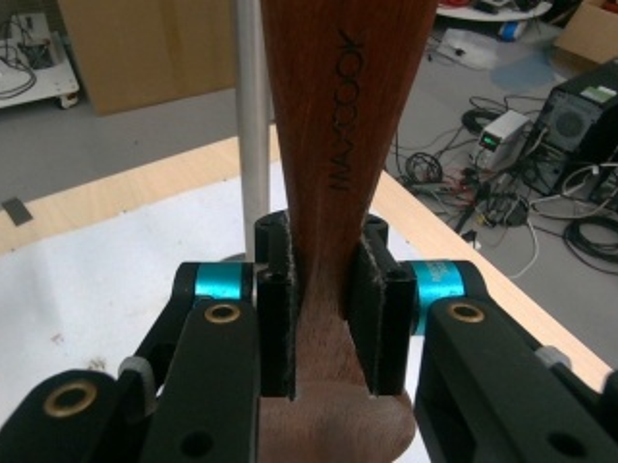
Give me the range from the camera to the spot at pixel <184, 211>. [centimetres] 48.5 centimetres
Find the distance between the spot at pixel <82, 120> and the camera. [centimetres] 167.8 centimetres
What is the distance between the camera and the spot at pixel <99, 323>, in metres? 0.376 metres
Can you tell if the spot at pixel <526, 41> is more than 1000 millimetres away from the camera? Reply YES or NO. YES
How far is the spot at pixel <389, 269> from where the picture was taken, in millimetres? 80 millimetres
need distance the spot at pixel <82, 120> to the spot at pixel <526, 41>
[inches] 95.6 inches
